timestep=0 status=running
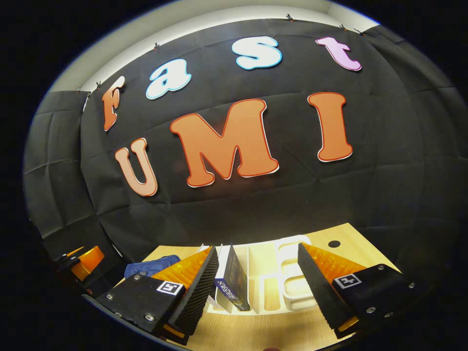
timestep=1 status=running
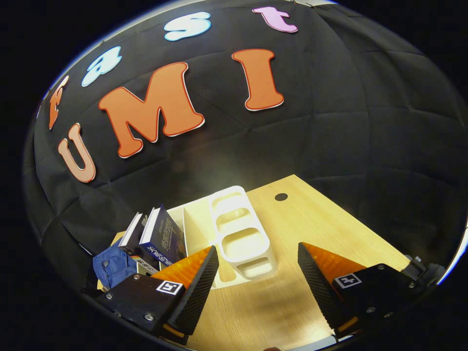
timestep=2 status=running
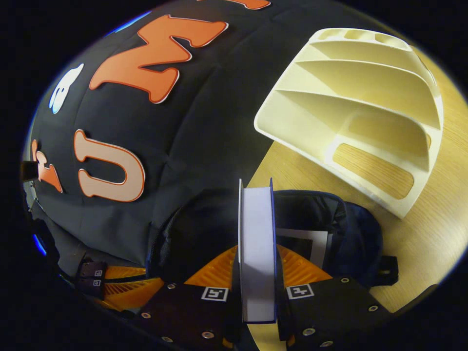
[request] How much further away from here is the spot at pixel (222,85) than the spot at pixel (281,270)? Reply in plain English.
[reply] Around 27.1 cm, I think.
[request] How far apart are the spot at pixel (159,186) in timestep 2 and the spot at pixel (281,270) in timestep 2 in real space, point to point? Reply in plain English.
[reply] Just about 46.9 cm.
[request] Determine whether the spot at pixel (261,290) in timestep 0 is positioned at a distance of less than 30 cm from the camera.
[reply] no
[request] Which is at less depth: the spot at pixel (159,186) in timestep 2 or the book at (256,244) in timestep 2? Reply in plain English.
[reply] Should be the book at (256,244) in timestep 2.
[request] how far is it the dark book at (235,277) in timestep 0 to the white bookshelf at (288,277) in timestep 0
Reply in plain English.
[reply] 13.4 cm or so.
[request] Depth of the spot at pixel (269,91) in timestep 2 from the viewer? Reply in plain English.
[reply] That's 39.1 cm.
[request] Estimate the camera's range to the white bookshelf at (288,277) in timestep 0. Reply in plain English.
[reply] 28.4 cm from the camera.
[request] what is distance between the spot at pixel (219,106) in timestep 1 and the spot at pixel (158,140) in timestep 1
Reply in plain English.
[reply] It's about 26.2 cm.
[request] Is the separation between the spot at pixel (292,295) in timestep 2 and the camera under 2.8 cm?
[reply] no
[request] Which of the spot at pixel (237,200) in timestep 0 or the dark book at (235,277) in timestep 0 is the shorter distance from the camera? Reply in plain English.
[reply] The dark book at (235,277) in timestep 0 sits closer.
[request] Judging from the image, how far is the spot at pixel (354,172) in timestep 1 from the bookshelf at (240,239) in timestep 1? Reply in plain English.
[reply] That's roughly 75.1 cm.
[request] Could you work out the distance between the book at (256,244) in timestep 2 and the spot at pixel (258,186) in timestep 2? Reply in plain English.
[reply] Estimated: 39.3 cm.
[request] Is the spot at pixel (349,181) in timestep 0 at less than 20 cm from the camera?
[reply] no
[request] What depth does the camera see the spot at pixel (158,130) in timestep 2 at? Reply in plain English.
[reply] 38.3 cm from the camera.
